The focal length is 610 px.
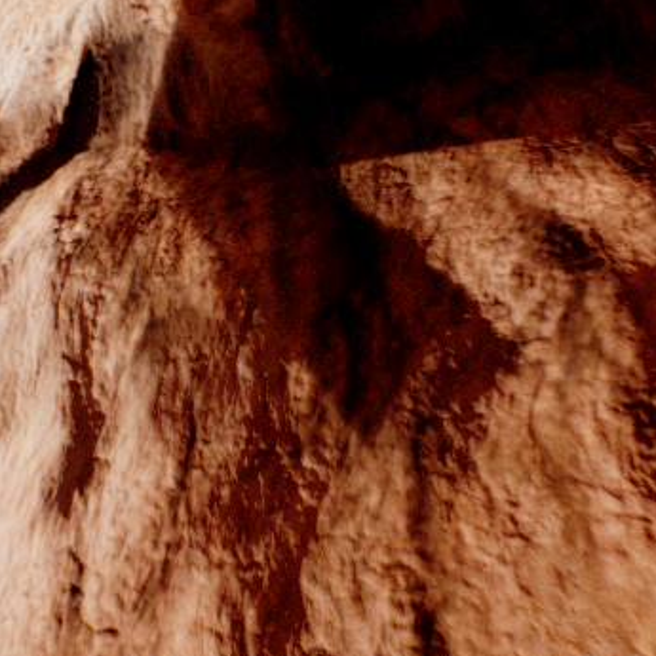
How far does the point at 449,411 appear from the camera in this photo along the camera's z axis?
2312 mm

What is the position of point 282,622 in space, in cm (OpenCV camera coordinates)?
(-15, 93, 215)

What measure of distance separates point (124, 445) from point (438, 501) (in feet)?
4.40

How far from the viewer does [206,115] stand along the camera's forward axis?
3.17m

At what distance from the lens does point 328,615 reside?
211 cm

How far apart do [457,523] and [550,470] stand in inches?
13.7

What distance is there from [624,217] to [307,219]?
52.7 inches

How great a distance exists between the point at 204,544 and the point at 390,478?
0.72 meters

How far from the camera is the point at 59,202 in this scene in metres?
3.29

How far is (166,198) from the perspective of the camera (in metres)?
2.94

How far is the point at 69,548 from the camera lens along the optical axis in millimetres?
2602

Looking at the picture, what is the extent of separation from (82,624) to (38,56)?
332 centimetres

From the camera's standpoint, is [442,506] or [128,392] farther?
[128,392]

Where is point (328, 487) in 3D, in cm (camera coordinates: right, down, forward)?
(-1, 55, 232)

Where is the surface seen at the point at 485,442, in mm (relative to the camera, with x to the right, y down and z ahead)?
(540, 372, 2225)

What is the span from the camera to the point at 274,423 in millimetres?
2478

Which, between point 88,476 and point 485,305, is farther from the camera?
point 88,476

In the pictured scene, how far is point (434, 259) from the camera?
2.62 metres

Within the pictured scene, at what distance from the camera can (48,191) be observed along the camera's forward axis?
135 inches

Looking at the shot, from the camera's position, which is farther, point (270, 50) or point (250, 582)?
point (270, 50)

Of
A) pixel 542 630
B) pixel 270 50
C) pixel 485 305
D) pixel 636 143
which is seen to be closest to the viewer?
pixel 542 630

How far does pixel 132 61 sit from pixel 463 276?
221cm

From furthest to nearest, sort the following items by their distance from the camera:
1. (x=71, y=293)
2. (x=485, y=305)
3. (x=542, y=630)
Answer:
1. (x=71, y=293)
2. (x=485, y=305)
3. (x=542, y=630)
